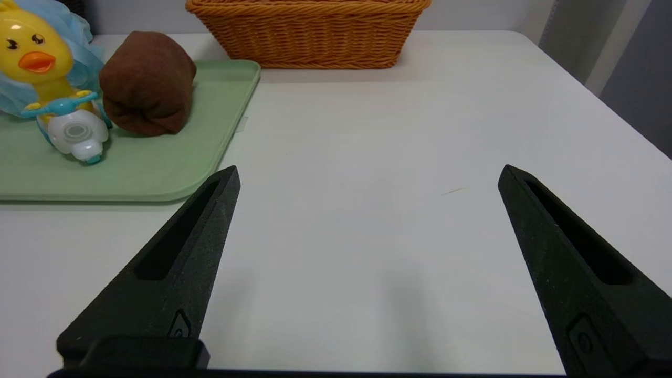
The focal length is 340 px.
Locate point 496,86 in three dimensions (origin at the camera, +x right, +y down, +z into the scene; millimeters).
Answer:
(193, -128, 415)

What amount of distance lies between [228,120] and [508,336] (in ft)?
1.029

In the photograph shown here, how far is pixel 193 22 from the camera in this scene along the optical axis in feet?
1.884

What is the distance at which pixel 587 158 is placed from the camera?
304 millimetres

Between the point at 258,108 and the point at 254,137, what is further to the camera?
the point at 258,108

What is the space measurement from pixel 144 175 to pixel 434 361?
26.7 cm

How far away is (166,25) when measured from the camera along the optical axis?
0.579m

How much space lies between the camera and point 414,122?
1.162 ft

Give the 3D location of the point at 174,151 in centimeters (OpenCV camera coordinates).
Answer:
(-15.4, -3.7, 31.9)

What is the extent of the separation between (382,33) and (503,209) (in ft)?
0.878

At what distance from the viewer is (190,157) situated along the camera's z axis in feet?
1.022

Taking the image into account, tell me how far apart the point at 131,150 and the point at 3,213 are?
10.3 cm

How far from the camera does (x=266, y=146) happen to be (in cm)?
32.6

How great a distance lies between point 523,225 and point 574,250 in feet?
0.074

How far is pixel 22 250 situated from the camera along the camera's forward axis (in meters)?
0.237

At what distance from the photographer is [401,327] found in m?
0.190

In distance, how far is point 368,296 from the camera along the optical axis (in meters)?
0.205

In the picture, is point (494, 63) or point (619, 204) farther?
point (494, 63)

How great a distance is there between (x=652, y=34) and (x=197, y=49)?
2.258 feet

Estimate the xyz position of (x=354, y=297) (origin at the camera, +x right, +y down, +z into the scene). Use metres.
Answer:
(0.009, 0.064, 0.205)

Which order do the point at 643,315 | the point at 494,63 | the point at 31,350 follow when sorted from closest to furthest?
the point at 643,315, the point at 31,350, the point at 494,63

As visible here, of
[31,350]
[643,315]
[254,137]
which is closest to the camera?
[643,315]

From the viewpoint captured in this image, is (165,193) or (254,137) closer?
(165,193)
